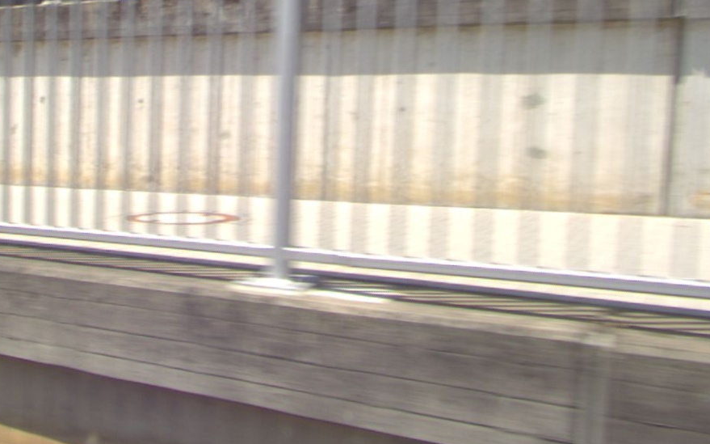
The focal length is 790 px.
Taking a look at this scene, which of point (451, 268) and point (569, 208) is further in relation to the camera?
point (569, 208)

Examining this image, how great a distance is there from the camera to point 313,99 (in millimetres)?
6501

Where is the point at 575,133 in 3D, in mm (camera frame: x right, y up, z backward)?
(1481, 596, -5820)

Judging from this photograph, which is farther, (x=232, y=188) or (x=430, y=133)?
(x=232, y=188)

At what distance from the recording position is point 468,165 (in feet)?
20.0

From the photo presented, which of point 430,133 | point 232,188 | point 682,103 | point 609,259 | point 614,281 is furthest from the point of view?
point 232,188

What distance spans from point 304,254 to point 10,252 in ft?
4.92

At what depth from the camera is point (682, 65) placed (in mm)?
5552

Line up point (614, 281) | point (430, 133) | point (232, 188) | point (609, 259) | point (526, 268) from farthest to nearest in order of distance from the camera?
1. point (232, 188)
2. point (430, 133)
3. point (609, 259)
4. point (526, 268)
5. point (614, 281)

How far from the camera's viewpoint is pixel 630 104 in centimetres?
568

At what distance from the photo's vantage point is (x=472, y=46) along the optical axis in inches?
236

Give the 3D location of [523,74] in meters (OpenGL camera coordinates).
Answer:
(1.16, 1.02, -5.89)

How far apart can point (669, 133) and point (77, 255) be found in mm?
3963

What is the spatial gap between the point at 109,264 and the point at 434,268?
4.47 ft

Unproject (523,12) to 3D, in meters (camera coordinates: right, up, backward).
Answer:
(1.14, 1.41, -5.73)

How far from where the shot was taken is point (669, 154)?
5611 millimetres

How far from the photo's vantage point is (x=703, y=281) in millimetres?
3394

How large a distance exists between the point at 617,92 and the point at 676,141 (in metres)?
0.47

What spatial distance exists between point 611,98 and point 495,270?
8.88 ft

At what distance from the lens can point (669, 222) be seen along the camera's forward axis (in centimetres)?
560

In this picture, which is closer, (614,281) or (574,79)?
(614,281)

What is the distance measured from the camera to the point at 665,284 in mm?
3148

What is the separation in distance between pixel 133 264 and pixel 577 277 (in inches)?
70.7
